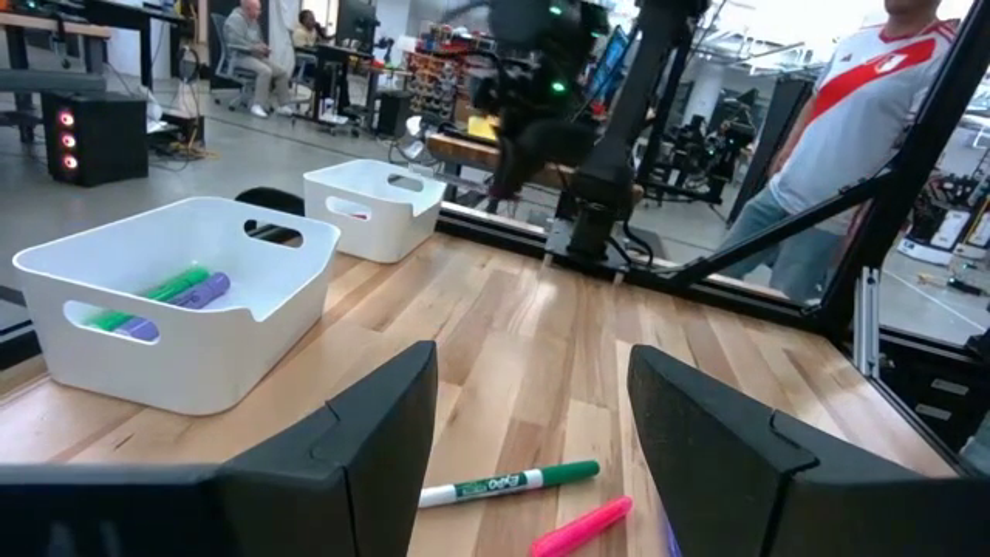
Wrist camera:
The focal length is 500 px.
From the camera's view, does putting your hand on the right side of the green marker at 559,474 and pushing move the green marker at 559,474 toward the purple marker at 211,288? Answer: yes
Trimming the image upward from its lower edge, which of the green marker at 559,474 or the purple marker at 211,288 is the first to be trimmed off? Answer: the green marker
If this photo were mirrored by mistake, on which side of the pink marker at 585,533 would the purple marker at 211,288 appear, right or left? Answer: right
